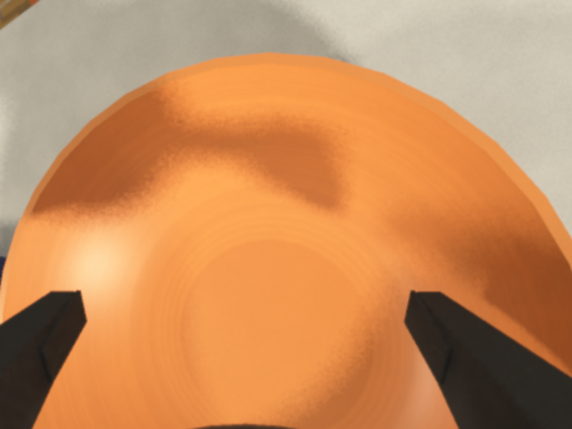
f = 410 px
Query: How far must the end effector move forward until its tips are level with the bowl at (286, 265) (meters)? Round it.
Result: Looks like 0.05 m.
